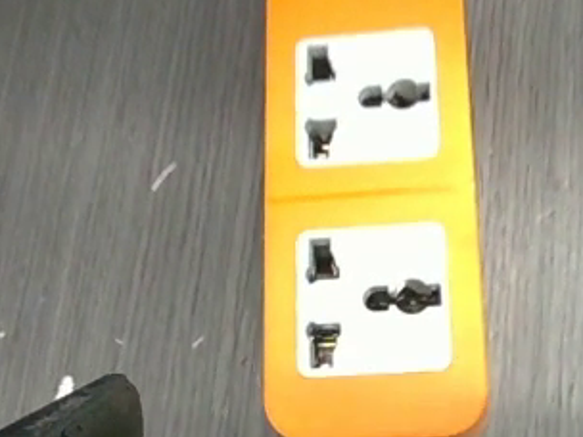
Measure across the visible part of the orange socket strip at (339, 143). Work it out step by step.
True span ≈ 4.8 cm
Endpoints: (265, 143), (470, 143)
Apparent span = 470 − 265 = 205 px
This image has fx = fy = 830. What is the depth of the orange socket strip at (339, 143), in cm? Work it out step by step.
Depth = focal length × true span ÷ apparent span = 830 × 4.8 ÷ 205 = 19.4 cm
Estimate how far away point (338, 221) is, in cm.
18.8
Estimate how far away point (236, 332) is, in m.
0.216
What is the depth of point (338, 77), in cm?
19.7
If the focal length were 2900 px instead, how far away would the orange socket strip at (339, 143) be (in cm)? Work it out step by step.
Depth = focal length × true span ÷ apparent span = 2900 × 4.8 ÷ 205 = 67.9 cm
